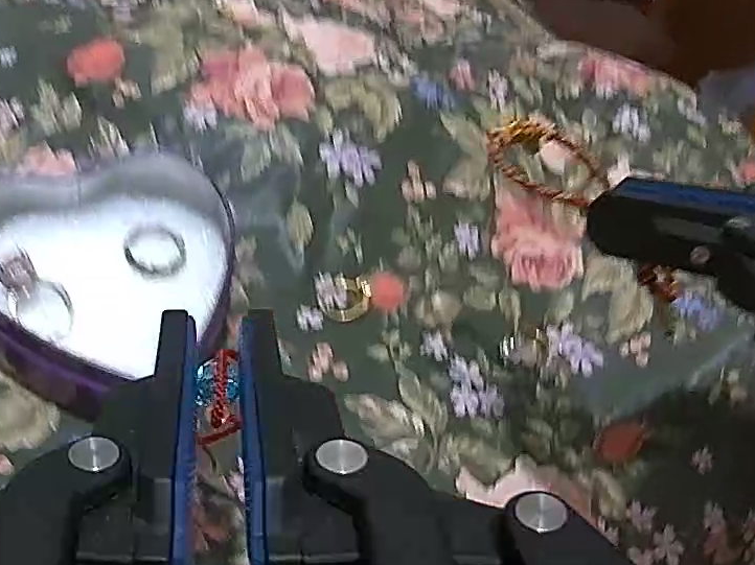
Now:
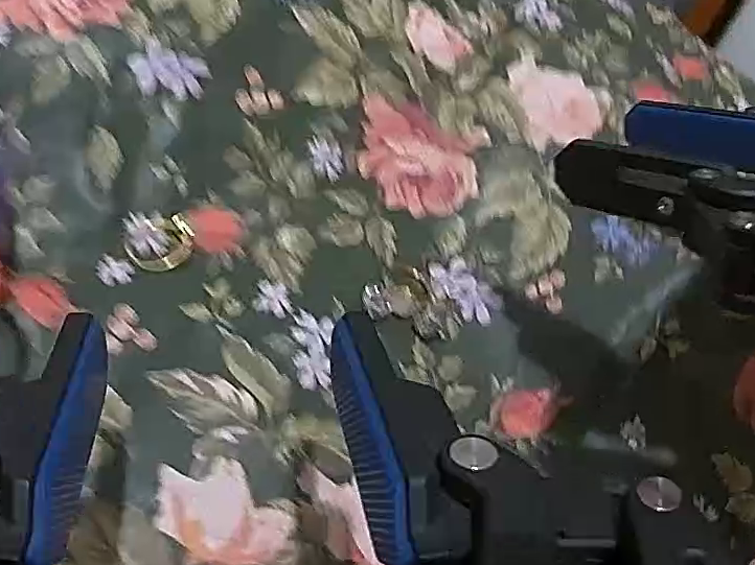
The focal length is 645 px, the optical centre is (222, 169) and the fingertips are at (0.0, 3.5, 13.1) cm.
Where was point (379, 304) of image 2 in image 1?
[512, 354]
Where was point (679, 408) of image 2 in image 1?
[737, 439]
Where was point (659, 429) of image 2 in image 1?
[721, 455]
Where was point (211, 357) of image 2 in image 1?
[389, 388]
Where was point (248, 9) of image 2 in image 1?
[408, 114]
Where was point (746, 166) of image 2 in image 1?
out of view
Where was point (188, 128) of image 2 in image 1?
[364, 208]
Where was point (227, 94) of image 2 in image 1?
[394, 183]
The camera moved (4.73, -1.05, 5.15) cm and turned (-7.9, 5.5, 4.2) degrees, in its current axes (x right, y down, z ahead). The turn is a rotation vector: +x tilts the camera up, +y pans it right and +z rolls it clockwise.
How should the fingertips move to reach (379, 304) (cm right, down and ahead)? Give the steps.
Same point in image 1: (512, 354)
Lens distortion: too large to triangulate
Depth by eye ~ 20.7 cm
Right of the camera ~ 5.2 cm
Down from the camera ~ 4.5 cm
From the fingertips = (right, down, depth) - fingertips = (5.2, 4.5, 20.7) - (0.0, 3.5, 13.1) = (5.2, 1.0, 7.6) cm
Would closing now pinch that exact spot? no
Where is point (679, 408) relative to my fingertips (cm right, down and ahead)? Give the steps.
Same point in image 1: (737, 439)
Lens distortion: too large to triangulate
Depth by eye ~ 16.1 cm
Right of the camera ~ 15.0 cm
Down from the camera ~ 7.9 cm
From the fingertips = (right, down, depth) - fingertips = (15.0, 7.9, 16.1) - (0.0, 3.5, 13.1) = (15.0, 4.4, 3.0) cm
Would closing now pinch that exact spot? no
